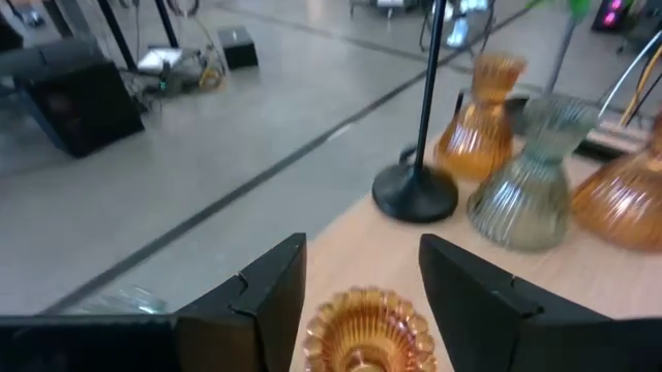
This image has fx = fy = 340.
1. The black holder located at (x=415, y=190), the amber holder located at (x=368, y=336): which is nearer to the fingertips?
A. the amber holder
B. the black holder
A
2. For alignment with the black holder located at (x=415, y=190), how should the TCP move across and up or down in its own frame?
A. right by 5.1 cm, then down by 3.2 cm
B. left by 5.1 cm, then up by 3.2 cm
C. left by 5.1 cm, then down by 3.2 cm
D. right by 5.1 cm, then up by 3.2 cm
A
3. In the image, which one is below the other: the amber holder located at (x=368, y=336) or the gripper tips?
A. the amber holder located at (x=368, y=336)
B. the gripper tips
A
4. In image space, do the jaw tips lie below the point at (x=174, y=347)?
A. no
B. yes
A
